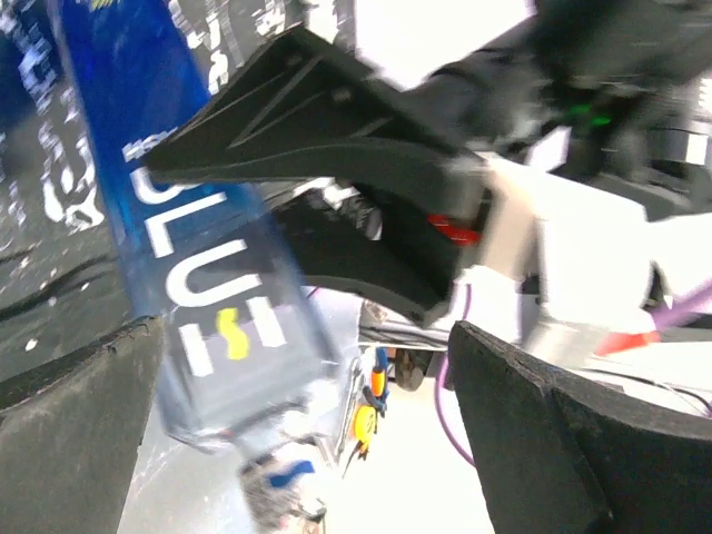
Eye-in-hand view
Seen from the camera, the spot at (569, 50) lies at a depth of 0.19 meters.
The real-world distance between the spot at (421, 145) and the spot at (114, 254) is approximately 0.28 meters.
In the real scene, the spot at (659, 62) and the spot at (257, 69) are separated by 0.15 meters, point to point.
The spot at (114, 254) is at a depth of 0.35 meters.
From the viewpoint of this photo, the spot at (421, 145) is 0.16 meters away.
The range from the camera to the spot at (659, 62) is 0.19 meters.
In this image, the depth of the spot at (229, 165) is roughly 0.17 meters.
